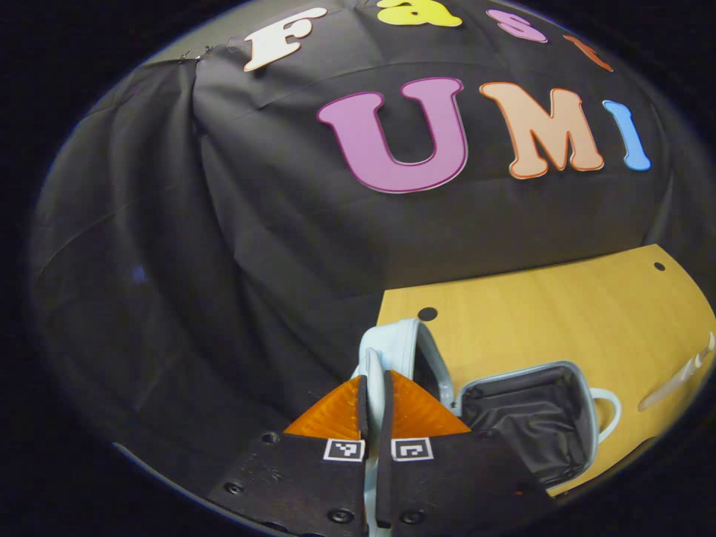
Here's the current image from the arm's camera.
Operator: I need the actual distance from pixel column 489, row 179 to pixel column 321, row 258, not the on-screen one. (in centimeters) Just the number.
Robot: 53.1
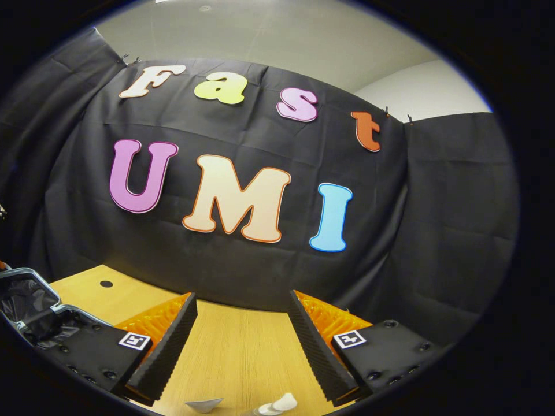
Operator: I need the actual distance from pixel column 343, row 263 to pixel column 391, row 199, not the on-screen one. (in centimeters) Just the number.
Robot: 45.0
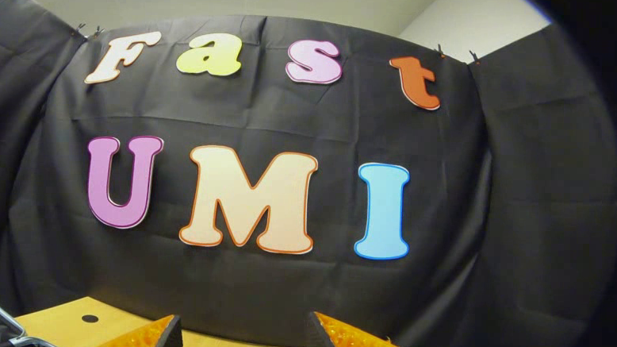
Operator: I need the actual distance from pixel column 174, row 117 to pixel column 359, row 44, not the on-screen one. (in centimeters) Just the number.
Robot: 75.6
